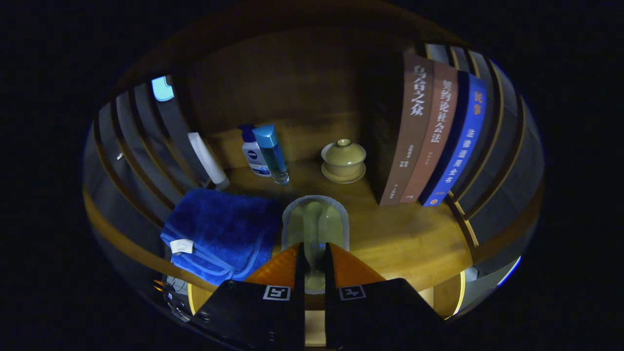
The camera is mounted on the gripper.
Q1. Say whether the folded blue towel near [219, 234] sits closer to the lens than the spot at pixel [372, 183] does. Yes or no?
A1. Yes.

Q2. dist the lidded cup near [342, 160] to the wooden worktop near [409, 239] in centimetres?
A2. Approximately 18.7 cm.

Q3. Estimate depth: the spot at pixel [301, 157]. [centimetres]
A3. Approximately 36.8 cm.

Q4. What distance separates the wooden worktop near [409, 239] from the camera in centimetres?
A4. Approximately 20.2 cm.

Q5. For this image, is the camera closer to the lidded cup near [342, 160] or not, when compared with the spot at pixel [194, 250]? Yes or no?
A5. No.

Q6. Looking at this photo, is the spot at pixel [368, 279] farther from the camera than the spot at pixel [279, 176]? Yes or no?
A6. No.

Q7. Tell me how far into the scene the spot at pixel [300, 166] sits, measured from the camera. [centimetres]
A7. Approximately 35.8 cm.

